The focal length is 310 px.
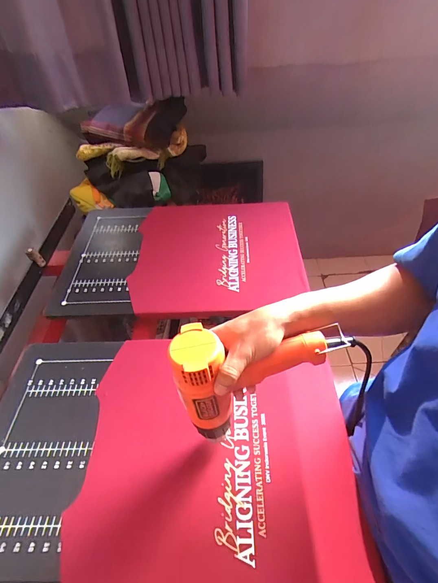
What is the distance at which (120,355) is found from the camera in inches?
23.48

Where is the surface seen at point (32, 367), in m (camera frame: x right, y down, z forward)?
(-0.364, 0.148, 0.600)

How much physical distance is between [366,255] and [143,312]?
2040mm

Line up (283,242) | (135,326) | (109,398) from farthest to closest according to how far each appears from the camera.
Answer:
(283,242)
(135,326)
(109,398)

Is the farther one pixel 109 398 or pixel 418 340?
pixel 109 398

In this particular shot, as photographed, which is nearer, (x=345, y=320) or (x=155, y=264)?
(x=345, y=320)

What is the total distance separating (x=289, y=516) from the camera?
0.427m

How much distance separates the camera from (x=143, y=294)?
715mm

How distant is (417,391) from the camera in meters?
0.313

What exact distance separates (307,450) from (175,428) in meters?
0.213

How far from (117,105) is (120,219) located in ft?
1.580

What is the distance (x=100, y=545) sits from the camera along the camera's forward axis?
0.412 m

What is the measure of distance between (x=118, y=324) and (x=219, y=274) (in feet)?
0.857

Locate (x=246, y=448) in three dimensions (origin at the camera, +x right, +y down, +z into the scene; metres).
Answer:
(0.043, 0.247, 0.484)

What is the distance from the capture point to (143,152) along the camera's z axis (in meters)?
1.004

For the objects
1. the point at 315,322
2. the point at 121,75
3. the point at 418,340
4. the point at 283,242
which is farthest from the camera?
the point at 121,75

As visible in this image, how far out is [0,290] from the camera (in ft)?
2.829

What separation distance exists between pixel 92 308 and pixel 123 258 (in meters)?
0.170

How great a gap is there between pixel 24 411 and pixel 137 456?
22.8 cm

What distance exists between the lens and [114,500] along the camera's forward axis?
1.469 ft

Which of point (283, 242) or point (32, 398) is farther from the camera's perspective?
point (283, 242)

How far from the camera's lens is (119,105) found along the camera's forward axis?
1.095m

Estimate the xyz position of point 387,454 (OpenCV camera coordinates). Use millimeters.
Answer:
(182, 176, 333)
